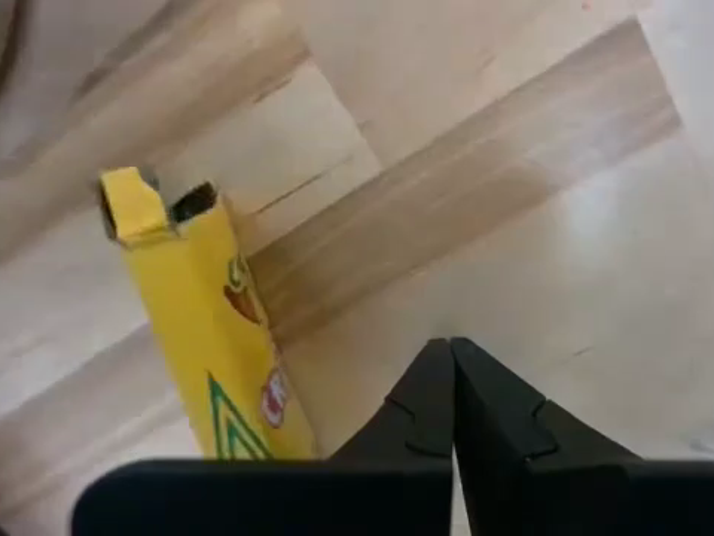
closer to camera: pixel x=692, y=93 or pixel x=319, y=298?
pixel x=692, y=93

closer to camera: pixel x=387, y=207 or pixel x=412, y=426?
pixel x=412, y=426

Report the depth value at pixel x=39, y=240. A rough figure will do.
approx. 11 cm

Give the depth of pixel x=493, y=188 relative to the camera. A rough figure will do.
approx. 9 cm

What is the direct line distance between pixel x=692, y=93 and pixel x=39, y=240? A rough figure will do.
approx. 14 cm

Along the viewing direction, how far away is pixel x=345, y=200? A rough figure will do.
approx. 10 cm

